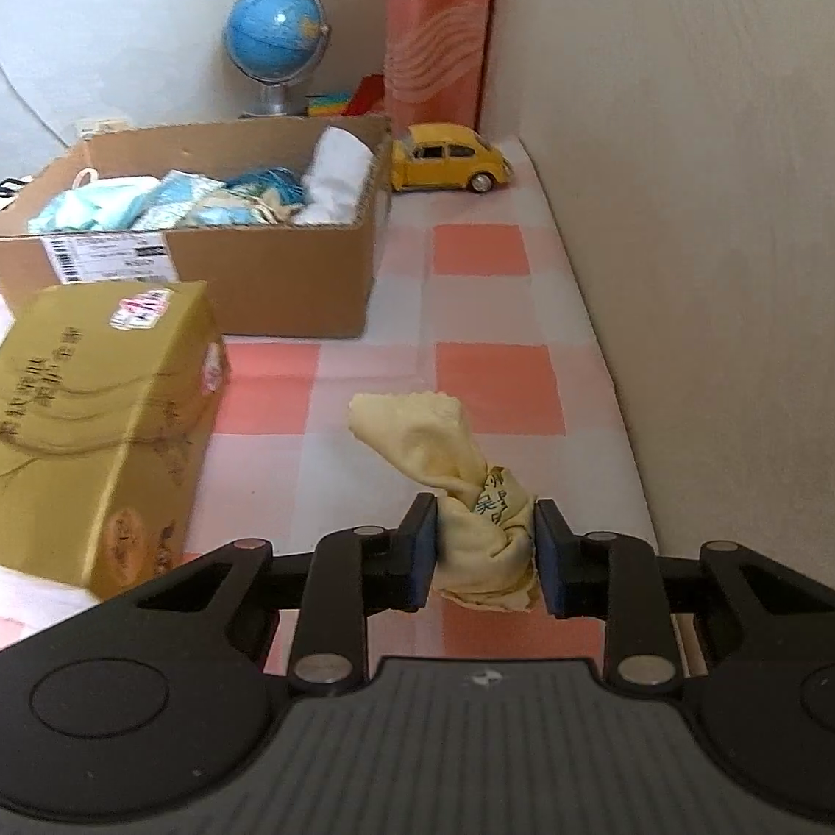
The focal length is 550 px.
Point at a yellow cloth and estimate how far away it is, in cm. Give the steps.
Location: (421, 435)
Opposite edges: (405, 395), (519, 610)
Size in the image = sqrt((519 - 405)**2 + (610 - 395)**2) = 243 px
Actual size ~ 6.3 cm
Distance from the camera = focal length * actual size / size in the image = 550 * 6.3 / 243 = 14.3 cm
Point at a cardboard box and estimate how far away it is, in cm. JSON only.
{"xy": [274, 282], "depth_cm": 23.1}
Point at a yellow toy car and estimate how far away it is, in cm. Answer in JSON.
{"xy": [433, 155], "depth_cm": 36.0}
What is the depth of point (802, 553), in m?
0.124
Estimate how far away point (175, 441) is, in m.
0.172
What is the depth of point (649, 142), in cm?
22.0
